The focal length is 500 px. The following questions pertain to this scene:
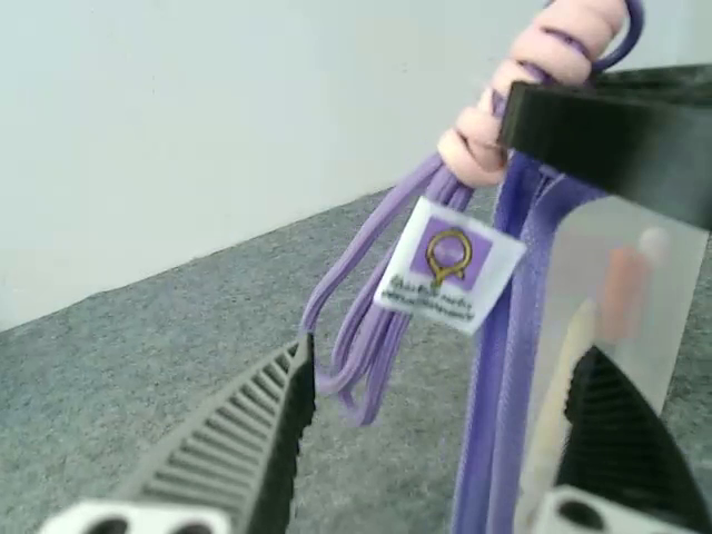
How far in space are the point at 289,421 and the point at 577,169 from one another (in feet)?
0.244

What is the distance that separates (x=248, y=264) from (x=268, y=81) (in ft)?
0.612

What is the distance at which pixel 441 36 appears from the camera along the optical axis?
552 mm

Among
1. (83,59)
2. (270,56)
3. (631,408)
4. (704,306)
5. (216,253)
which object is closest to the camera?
(631,408)

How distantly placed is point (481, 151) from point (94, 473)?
352 millimetres

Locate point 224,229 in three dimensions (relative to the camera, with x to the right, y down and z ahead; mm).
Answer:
(-144, -41, 557)

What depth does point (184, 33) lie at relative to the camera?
0.456 metres

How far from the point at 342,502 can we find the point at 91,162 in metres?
0.378

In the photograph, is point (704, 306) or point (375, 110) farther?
point (375, 110)

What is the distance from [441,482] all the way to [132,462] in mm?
211

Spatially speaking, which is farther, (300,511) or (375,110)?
(375,110)

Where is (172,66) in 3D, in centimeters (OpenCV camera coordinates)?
(-16.6, -18.5, 46.4)

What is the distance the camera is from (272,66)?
498mm

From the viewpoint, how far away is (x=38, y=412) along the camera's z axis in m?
0.407

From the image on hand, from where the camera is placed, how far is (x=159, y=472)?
0.081 meters

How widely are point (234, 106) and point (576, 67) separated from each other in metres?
0.438

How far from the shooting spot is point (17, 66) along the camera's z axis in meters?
0.417

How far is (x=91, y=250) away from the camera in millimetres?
510

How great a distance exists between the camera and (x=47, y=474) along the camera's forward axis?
0.355 metres

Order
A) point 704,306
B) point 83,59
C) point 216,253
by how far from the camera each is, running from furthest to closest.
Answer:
point 216,253
point 83,59
point 704,306

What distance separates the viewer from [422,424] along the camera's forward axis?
33.9 cm

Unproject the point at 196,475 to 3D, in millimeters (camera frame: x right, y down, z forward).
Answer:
(-25, 34, 81)

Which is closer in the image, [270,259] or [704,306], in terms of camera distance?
[704,306]
